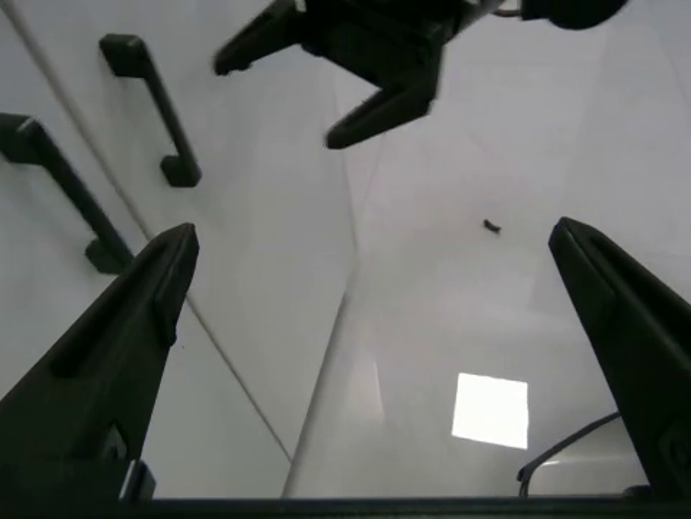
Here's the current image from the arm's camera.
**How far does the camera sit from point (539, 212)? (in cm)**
103.0 cm.

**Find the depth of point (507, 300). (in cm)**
90.2 cm.

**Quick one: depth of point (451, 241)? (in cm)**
101.7 cm.

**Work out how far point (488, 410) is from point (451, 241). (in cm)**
37.7 cm.

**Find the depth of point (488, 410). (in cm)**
77.2 cm.

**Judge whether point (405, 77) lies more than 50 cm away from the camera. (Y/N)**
N.

